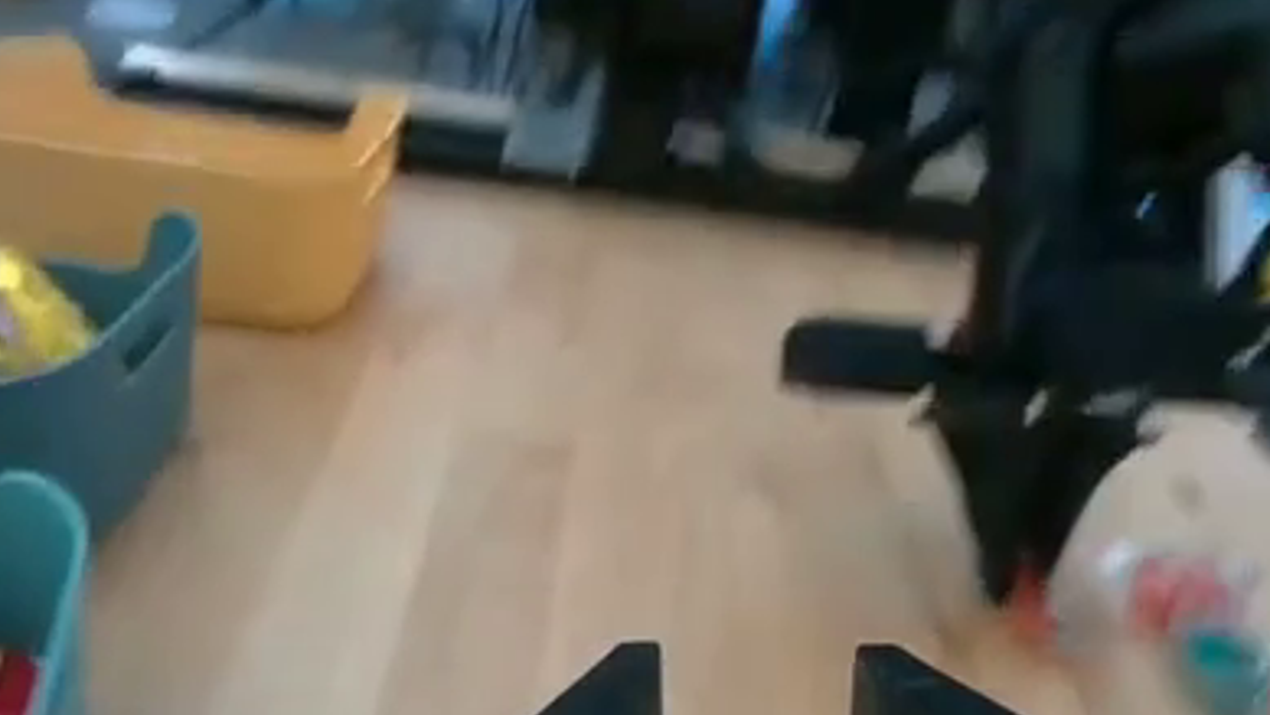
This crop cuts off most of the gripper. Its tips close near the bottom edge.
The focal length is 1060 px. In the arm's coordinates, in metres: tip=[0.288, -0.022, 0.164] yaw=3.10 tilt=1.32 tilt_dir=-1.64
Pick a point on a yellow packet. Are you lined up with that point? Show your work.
Yellow packet: at (37, 324)
Going straight down, the gripper lands: below the picture
Error right in the picture ≈ -0.222 m
Error up in the picture ≈ 0.250 m
Picture right, in the arm's axes = (cos(yaw), sin(yaw)) = (cos(3.10), sin(3.10)) = (-0.999, 0.042)
Picture up, in the arm's axes = (-sin(yaw), cos(yaw)) = (-0.042, -0.999)
Move = error right · picture right + error up · picture up = -0.222 · (-0.999, 0.042) + 0.250 · (-0.042, -0.999) = (0.211, -0.259) m
New position = tip + move = (0.288, -0.022) + (0.211, -0.259) = (0.499, -0.281) m
Length of the move = √(0.211² + (-0.259)²) = 0.334 m
Lined up (within 0.02 m)? 0.334 ≥ 0.02, so no
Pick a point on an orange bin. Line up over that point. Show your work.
Orange bin: at (53, 164)
Going straight down, the gripper lands: below the picture
Error right in the picture ≈ -0.263 m
Error up in the picture ≈ 0.354 m
Picture right, in the arm's axes = (cos(yaw), sin(yaw)) = (cos(3.10), sin(3.10)) = (-0.999, 0.042)
Picture up, in the arm's axes = (-sin(yaw), cos(yaw)) = (-0.042, -0.999)
Move = error right · picture right + error up · picture up = -0.263 · (-0.999, 0.042) + 0.354 · (-0.042, -0.999) = (0.248, -0.365) m
New position = tip + move = (0.288, -0.022) + (0.248, -0.365) = (0.536, -0.387) m
Length of the move = √(0.248² + (-0.365)²) = 0.441 m
Lined up already (within 0.02 m)? 0.441 ≥ 0.02, so no
